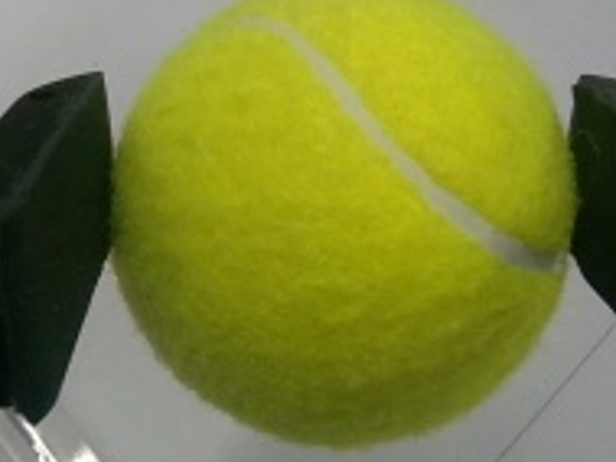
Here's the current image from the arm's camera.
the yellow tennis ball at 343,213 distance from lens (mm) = 72
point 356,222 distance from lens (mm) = 71
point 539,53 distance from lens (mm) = 284
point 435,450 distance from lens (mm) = 227
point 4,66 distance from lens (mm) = 275
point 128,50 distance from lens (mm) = 279
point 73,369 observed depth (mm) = 230
